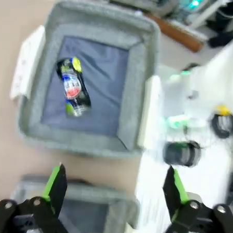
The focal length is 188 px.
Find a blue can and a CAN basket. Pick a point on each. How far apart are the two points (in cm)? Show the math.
Blue can: pixel (73, 86), depth ≈ 34.0 cm
CAN basket: pixel (142, 88), depth ≈ 38.0 cm
Offset across the image ≈ 13.6 cm
Depth offset = 38.0 - 34.0 = 4.0 cm
Straight-line distance = √(offset across the image² + depth offset²) = √(13.6² + 4.0²) = 14.2 cm
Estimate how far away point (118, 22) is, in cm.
35.4
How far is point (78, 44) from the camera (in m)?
0.394
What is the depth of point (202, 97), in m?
0.400
